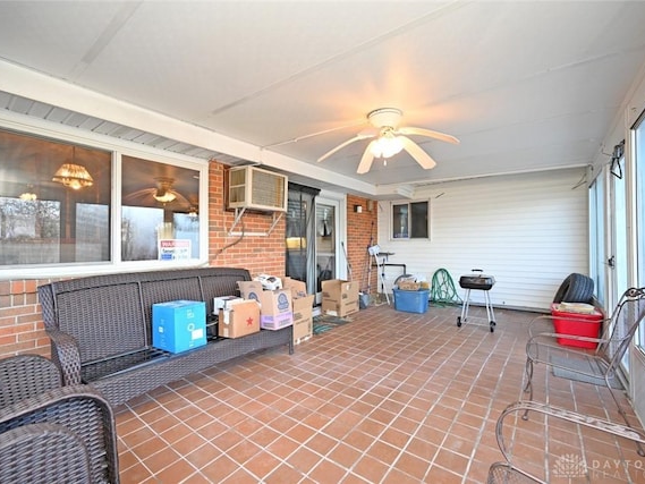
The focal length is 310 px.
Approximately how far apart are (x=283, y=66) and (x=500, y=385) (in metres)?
3.16

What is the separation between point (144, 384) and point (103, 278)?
0.99 metres

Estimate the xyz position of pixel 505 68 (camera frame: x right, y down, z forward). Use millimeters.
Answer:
(1254, -1192, 2162)

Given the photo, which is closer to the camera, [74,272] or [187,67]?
[187,67]

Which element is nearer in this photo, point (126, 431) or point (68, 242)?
point (126, 431)

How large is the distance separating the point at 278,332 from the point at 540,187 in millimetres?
5331

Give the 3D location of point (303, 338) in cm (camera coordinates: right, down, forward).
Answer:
(-25, 123, 395)

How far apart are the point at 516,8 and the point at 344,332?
376 cm

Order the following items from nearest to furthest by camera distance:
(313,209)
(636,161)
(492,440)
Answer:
1. (492,440)
2. (636,161)
3. (313,209)

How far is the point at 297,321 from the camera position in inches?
149

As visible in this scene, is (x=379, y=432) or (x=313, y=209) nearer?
(x=379, y=432)

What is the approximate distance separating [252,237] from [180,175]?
120 cm

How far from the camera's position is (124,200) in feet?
9.72

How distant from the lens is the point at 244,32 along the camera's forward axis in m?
1.75

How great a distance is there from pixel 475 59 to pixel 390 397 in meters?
2.55

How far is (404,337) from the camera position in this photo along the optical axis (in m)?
4.17

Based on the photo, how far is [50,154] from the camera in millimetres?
2516

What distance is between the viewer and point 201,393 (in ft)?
8.50

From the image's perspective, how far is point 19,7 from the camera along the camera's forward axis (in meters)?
1.54

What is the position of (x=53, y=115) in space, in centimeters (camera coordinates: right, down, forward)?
(-209, -99, 237)

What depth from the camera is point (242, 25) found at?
5.55 ft

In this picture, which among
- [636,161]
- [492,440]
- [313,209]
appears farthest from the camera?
[313,209]

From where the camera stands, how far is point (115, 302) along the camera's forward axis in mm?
2561
